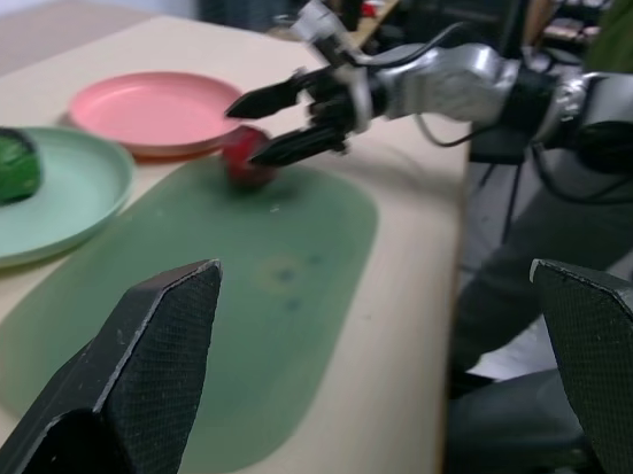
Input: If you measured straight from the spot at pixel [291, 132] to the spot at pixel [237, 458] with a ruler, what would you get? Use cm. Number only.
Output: 27
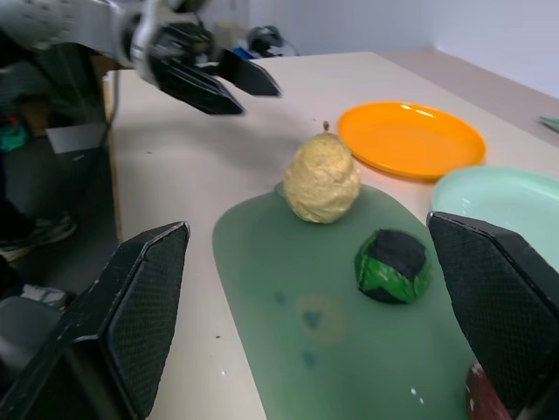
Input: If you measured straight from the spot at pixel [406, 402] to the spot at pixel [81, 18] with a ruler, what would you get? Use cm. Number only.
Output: 38
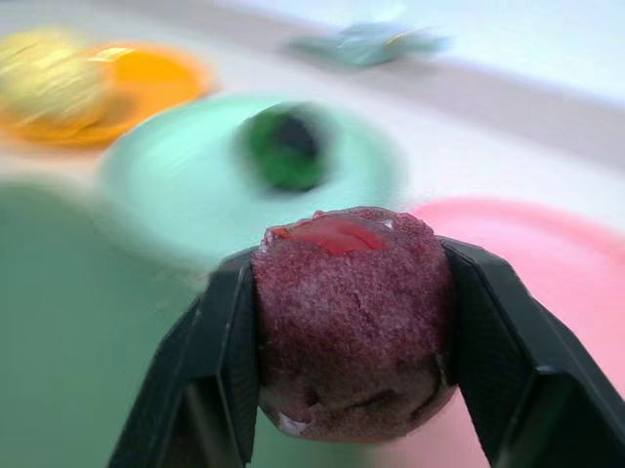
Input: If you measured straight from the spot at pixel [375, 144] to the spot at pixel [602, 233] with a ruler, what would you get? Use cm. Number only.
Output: 16
